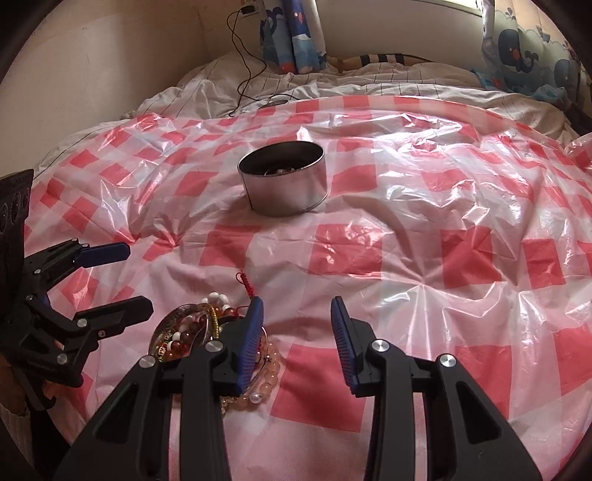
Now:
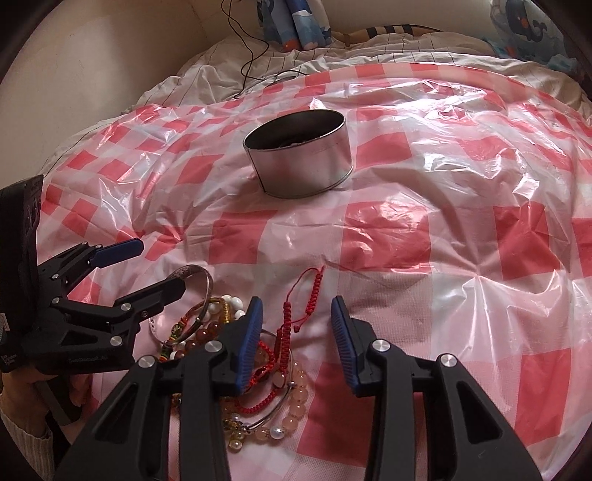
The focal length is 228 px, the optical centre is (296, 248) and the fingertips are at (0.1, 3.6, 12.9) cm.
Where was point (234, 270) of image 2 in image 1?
[224, 272]
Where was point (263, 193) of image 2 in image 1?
[250, 210]
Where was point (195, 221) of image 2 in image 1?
[191, 230]
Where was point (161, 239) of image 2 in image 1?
[158, 242]
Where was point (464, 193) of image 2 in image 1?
[416, 219]
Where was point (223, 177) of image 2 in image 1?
[217, 193]
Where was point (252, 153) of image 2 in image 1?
[244, 176]
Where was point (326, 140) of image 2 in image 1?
[306, 171]
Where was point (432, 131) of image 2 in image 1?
[400, 164]
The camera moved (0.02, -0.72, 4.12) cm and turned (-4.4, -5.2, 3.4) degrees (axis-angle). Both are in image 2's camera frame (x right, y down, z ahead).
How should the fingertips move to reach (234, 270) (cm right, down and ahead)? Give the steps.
Match in image 1: (224, 272)
Lens distortion: too large to triangulate
Depth by eye ≈ 16.2 cm
Right of the camera = (x - centre x) · depth / focal length = (234 - 296) · 16.2 / 228 = -4.4 cm
Down from the camera = (y - centre y) · depth / focal length = (270 - 248) · 16.2 / 228 = 1.6 cm
Offset = (right, down, depth) - fingertips = (-4.4, 1.6, 16.2) - (0.1, 3.6, 12.9) = (-4.5, -2.0, 3.3) cm
If I closed now, would that point be between the fingertips? no
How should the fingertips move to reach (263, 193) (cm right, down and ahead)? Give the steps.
Match in image 1: (250, 210)
Lens distortion: small
Without the rotation = (250, 210) rotated by (4.4, 5.2, -3.4) degrees = (268, 195)
Shift in x = 268 - 263 = 5 px, too small to triangulate
Depth by eye ≈ 21.7 cm
Right of the camera ≈ -3.3 cm
Down from the camera ≈ -5.4 cm
Offset = (right, down, depth) - fingertips = (-3.3, -5.4, 21.7) - (0.1, 3.6, 12.9) = (-3.4, -9.0, 8.8) cm
If I closed now, would that point be between the fingertips? no
